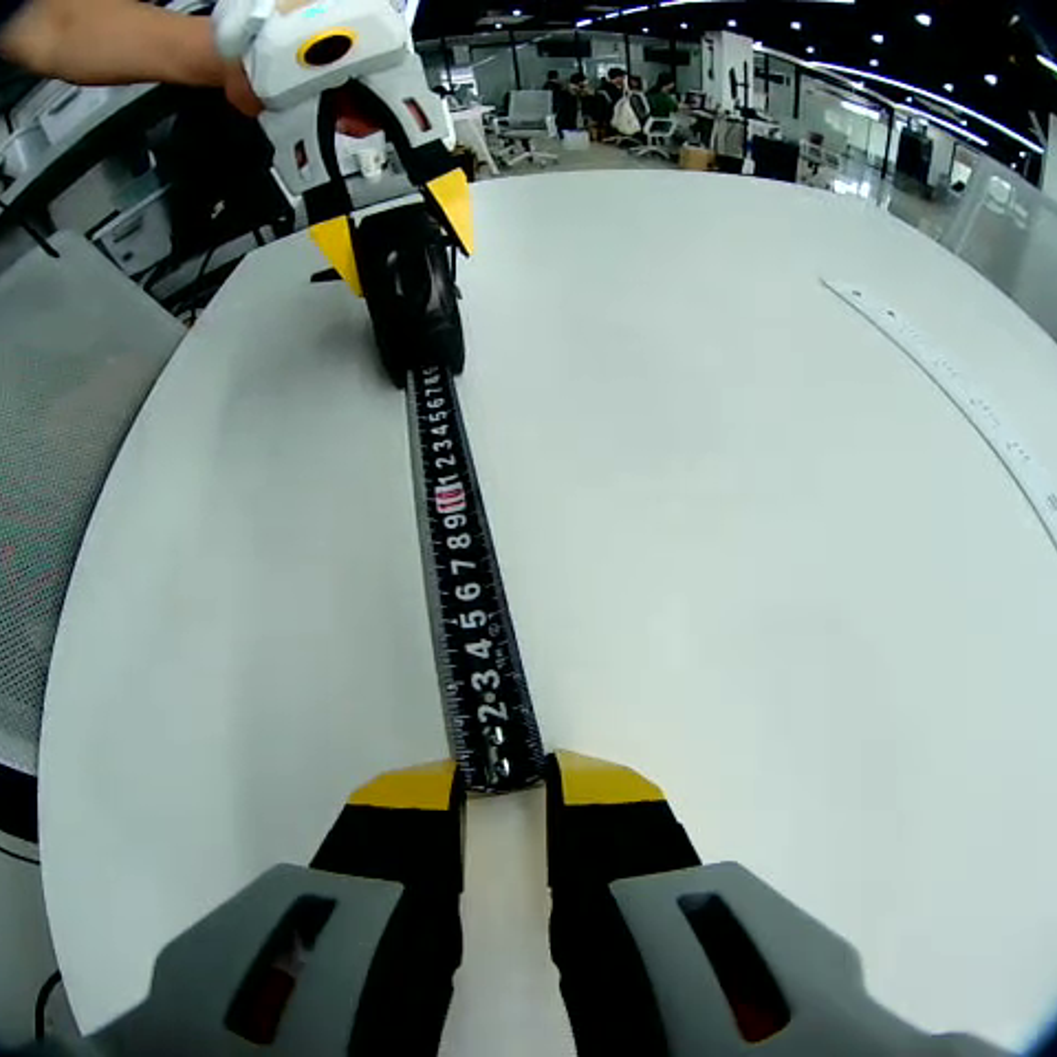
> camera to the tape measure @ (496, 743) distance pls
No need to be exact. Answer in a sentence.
Its depth is about 11 cm.
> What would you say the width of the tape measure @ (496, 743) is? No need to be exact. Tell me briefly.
2 cm, roughly.
